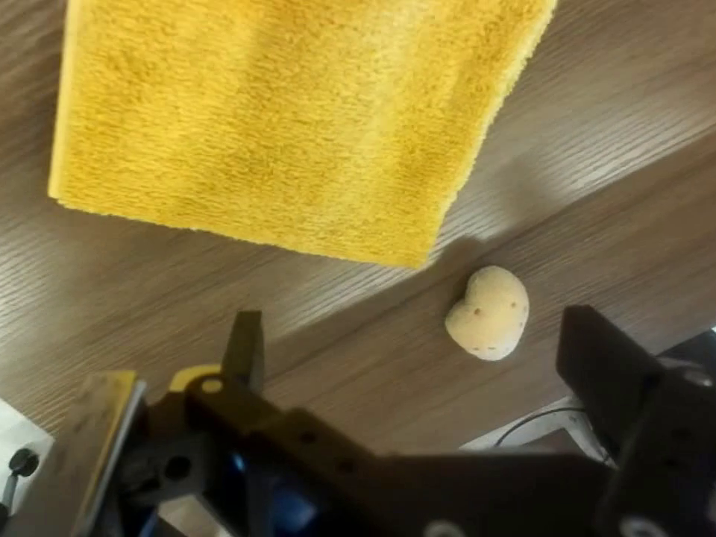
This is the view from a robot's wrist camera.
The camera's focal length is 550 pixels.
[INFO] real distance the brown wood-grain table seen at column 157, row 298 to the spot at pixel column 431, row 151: 15.9 cm.
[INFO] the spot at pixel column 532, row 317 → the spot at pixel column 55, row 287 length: 27.6 cm.
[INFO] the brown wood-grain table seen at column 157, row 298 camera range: 28.2 cm.
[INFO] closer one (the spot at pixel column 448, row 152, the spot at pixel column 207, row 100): The spot at pixel column 207, row 100.
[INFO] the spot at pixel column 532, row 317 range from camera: 35.3 cm.
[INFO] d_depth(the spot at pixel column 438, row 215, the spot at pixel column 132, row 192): 4.5 cm.
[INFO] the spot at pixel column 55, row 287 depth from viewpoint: 26.5 cm.
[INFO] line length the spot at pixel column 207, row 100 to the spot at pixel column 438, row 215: 12.9 cm.
